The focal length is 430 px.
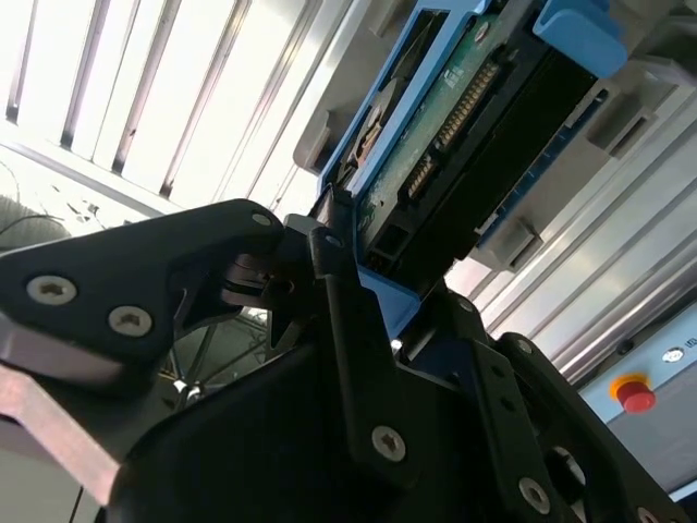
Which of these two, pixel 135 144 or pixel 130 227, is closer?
pixel 130 227

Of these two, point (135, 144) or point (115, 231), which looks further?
point (135, 144)

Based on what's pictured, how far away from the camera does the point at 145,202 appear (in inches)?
14.04

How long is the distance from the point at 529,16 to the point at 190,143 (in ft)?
0.94

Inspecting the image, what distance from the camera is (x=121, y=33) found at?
29.3 centimetres

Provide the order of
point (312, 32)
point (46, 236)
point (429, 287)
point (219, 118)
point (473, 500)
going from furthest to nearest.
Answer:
point (46, 236) → point (219, 118) → point (312, 32) → point (429, 287) → point (473, 500)

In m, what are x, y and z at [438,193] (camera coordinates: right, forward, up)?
(0.025, 0.117, 0.018)

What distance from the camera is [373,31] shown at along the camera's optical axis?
0.918ft

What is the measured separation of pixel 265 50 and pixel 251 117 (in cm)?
4.8

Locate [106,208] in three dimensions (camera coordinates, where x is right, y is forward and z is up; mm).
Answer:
(-201, 358, 42)

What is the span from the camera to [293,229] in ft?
0.40

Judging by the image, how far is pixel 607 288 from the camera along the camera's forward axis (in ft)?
1.29

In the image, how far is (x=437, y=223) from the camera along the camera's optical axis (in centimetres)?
12.0

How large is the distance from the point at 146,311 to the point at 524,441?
7.1 centimetres

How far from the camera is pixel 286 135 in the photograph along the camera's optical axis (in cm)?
32.8

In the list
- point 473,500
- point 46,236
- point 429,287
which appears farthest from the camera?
point 46,236

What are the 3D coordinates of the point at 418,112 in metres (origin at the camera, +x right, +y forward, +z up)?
(0.023, 0.139, 0.047)

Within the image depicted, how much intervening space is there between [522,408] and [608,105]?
29.2 cm

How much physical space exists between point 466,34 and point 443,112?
3.0 cm

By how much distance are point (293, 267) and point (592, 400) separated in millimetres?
428

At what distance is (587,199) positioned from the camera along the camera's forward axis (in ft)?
1.15

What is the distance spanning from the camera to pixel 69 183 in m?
0.35

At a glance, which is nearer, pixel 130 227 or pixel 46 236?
pixel 130 227
